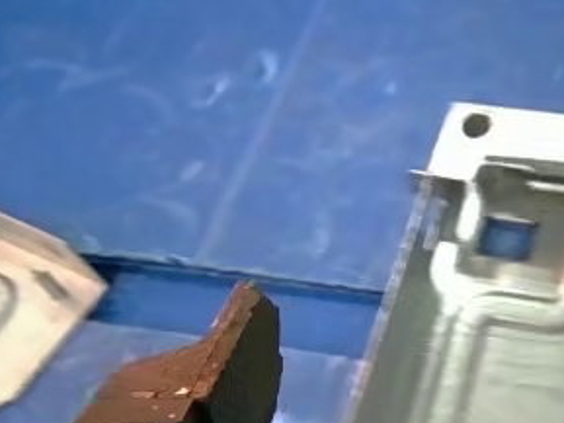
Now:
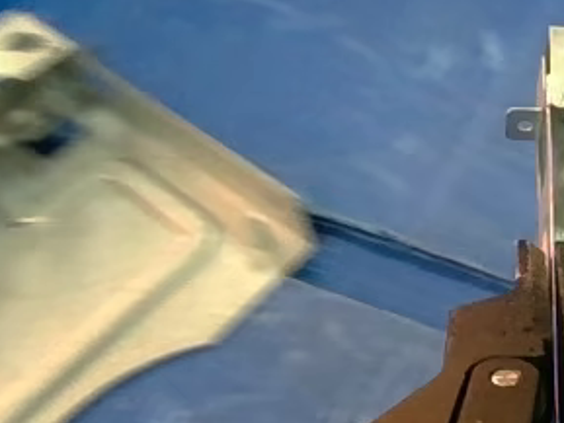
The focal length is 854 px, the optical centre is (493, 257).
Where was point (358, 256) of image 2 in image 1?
[152, 287]
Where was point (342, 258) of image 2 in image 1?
[137, 291]
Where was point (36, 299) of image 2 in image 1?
out of view
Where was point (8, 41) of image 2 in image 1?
out of view
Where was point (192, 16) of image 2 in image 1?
out of view
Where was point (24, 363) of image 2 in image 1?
out of view
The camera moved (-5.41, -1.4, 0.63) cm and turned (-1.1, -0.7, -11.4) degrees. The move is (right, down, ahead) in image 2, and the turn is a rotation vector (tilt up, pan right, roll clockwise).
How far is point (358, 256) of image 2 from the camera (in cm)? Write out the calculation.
Match in image 1: (152, 287)
Lens distortion: small
Without the rotation = (152, 287) rotated by (1.1, 0.7, 11.4) degrees = (166, 204)
Disparity in x = 166 − 358 = -192 px
Pixels from centre = 166 − 493 = -327 px
Depth = (focal length × move right − pixels from centre × move ahead) ÷ disparity = (854 × (-5.41) − (-327) × 0.63) ÷ (-192) = (-4620.14 − (-206.01)) ÷ (-192) = -4414.13 ÷ (-192) = 23.0 cm
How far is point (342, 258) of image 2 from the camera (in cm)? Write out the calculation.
Match in image 1: (137, 291)
Lens distortion: small
Without the rotation = (137, 291) rotated by (1.1, 0.7, 11.4) degrees = (151, 205)
Disparity in x = 151 − 342 = -191 px
Pixels from centre = 151 − 493 = -342 px
Depth = (focal length × move right − pixels from centre × move ahead) ÷ disparity = (854 × (-5.41) − (-342) × 0.63) ÷ (-191) = (-4620.14 − (-215.46)) ÷ (-191) = -4404.68 ÷ (-191) = 23.1 cm
